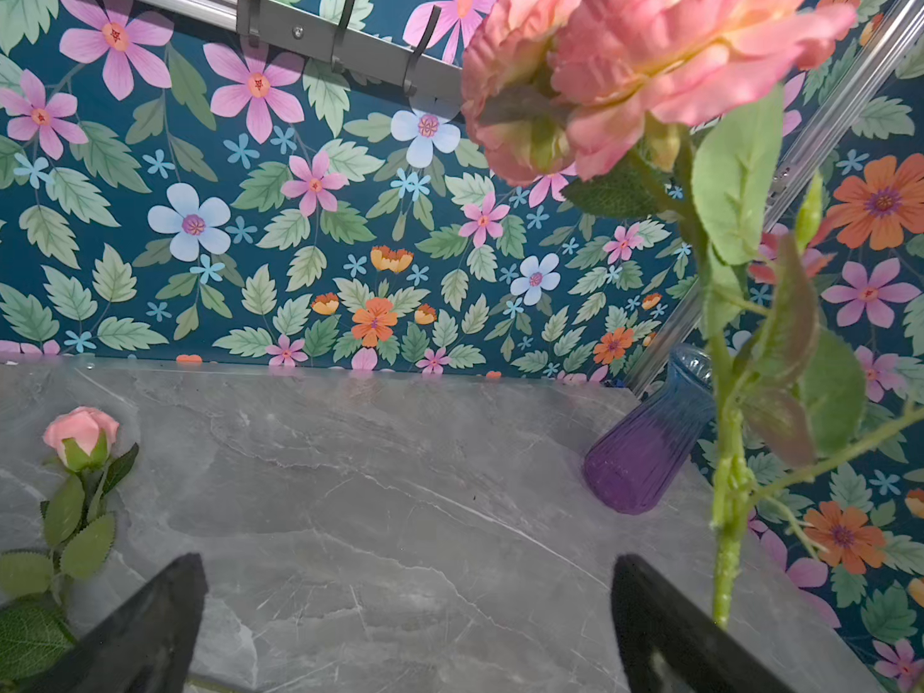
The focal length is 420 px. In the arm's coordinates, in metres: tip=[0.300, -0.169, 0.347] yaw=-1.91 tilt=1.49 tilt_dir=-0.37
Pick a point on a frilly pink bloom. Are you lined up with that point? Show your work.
Frilly pink bloom: pixel (649, 55)
Going straight down, the gripper lands: below the image
Gap right in the image ≈ 0.033 m
Gap up in the image ≈ 0.083 m
Image right, in the arm's axes = (cos(yaw), sin(yaw)) = (cos(-1.91), sin(-1.91)) = (-0.333, -0.943)
Image up, in the arm's axes = (-sin(yaw), cos(yaw)) = (0.943, -0.333)
Move = gap right × image right + gap up × image up = 0.033 × (-0.333, -0.943) + 0.083 × (0.943, -0.333) = (0.067, -0.059) m
New position = tip + move = (0.300, -0.169) + (0.067, -0.059) = (0.367, -0.228) m
Distance to move = √(0.067² + (-0.059)²) = 0.089 m
Lined up (within 0.02 m)? 0.089 ≥ 0.02, so no
